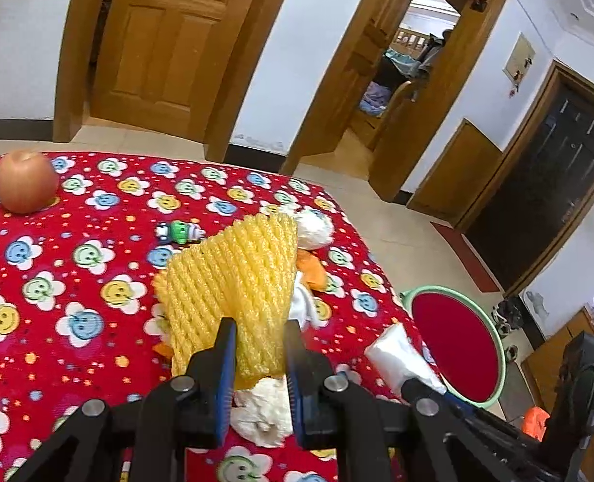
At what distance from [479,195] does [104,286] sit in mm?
2916

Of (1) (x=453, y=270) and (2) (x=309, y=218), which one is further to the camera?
(1) (x=453, y=270)

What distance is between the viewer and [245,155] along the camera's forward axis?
160.6cm

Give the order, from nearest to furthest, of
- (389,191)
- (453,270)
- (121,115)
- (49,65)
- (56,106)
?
(49,65)
(56,106)
(121,115)
(453,270)
(389,191)

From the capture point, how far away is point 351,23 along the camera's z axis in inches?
47.60

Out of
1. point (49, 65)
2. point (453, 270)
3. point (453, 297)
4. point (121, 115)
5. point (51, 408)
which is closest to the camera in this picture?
point (51, 408)

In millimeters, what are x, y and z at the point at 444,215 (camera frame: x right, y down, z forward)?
(1388, -246, 2541)

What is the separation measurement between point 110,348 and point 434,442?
212 mm

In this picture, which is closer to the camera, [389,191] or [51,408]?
[51,408]

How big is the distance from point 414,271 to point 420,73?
7.760 ft

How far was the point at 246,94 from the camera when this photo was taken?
1.36 m

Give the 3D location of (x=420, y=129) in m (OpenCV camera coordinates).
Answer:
(0.901, -0.801, 1.913)

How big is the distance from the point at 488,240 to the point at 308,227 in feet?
8.99

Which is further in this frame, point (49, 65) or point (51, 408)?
point (49, 65)

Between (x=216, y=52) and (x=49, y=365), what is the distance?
1.63m

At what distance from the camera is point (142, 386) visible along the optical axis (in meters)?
0.17

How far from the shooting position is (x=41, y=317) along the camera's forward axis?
0.524ft

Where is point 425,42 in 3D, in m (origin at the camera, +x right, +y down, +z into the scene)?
(1.640, -2.395, 2.792)

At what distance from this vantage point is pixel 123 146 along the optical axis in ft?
4.35

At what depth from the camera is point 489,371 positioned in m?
0.41

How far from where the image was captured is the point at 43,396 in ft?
0.40

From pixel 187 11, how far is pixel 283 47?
573 mm

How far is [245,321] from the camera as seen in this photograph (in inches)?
4.75
